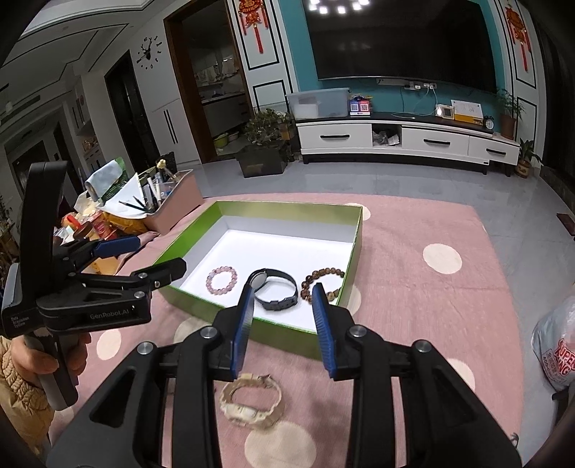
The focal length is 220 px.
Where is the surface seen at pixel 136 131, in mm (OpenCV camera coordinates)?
(-2623, -1822, 2979)

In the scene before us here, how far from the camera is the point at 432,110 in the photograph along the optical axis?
138.1 cm

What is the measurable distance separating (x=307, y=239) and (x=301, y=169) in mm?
1516

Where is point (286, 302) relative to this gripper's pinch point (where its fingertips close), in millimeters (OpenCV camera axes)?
(2, 51, 147)

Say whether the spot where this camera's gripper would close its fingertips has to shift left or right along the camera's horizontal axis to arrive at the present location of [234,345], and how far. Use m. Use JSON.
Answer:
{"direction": "left", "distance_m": 0.020}

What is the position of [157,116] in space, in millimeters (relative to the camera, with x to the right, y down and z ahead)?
(-1728, -1598, 2357)

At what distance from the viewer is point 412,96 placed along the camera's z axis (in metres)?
1.393

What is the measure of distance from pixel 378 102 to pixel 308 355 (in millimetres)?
2016

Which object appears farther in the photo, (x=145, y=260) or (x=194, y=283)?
(x=145, y=260)

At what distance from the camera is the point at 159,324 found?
0.962 ft

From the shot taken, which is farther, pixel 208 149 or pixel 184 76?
pixel 208 149

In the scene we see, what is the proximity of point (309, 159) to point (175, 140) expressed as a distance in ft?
6.274

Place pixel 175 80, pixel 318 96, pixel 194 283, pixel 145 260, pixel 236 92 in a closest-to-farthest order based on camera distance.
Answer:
pixel 194 283, pixel 145 260, pixel 318 96, pixel 175 80, pixel 236 92

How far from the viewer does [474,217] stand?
1.096 ft

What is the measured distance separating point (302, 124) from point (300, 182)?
50.0cm

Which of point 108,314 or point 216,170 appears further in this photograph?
point 216,170

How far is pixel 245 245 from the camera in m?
0.410

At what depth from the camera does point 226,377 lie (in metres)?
0.065

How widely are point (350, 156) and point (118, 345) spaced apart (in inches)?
73.72

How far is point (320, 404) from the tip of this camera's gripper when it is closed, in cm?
15.2

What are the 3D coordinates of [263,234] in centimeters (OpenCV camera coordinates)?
(-4.1, 0.0, 42.5)

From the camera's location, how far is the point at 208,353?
0.232ft

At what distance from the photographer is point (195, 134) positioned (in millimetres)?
2422

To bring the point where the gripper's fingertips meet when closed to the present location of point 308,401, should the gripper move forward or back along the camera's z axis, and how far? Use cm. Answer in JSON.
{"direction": "forward", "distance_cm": 5.3}

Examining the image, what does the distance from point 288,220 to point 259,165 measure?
60.82 inches

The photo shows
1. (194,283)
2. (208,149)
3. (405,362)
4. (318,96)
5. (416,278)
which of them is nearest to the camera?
(405,362)

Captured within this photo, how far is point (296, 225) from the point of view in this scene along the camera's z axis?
0.379m
